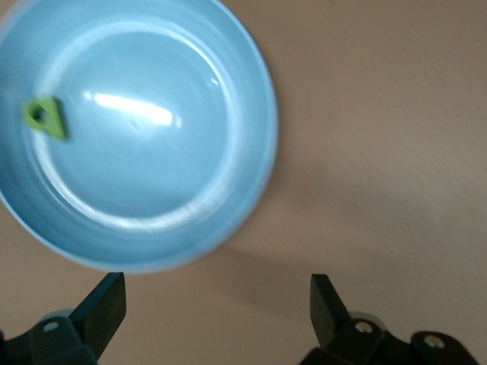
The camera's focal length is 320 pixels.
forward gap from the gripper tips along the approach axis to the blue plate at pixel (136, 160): 7 centimeters.
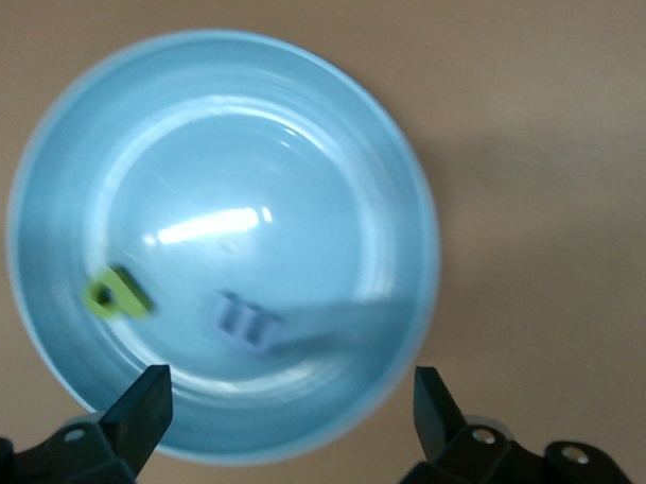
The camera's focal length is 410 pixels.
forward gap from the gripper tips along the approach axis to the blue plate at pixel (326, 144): 4 centimeters.
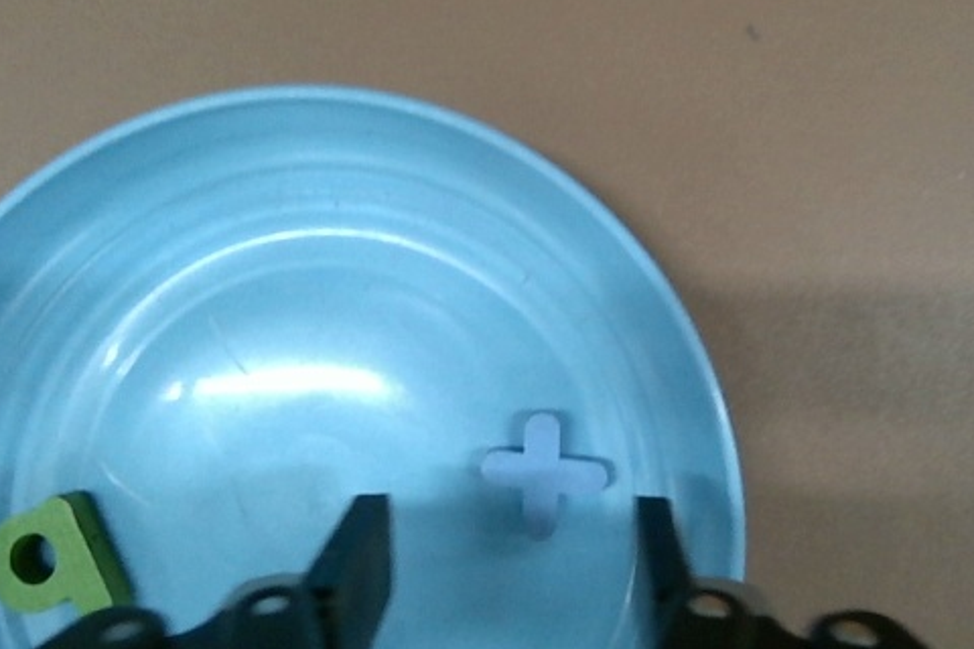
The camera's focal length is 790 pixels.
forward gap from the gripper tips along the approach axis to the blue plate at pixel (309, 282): 4 centimeters.
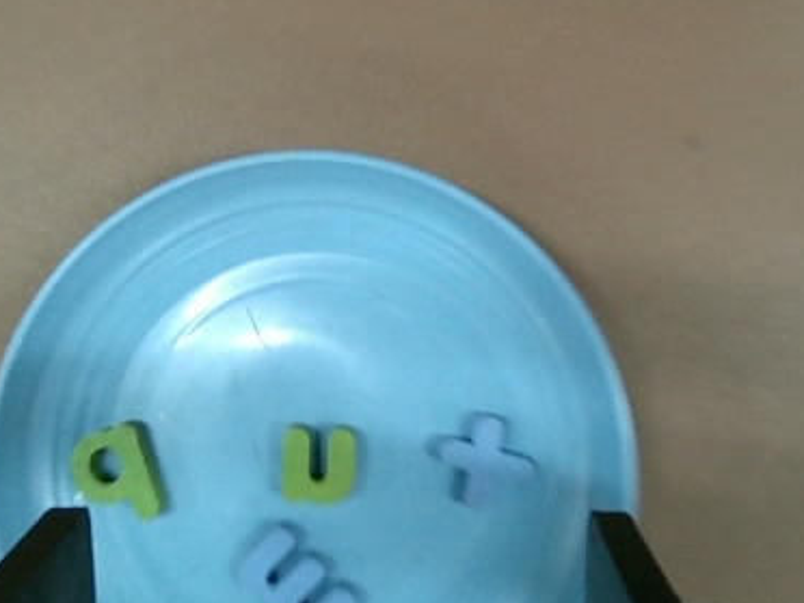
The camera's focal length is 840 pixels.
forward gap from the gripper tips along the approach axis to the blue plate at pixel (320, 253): 12 centimeters.
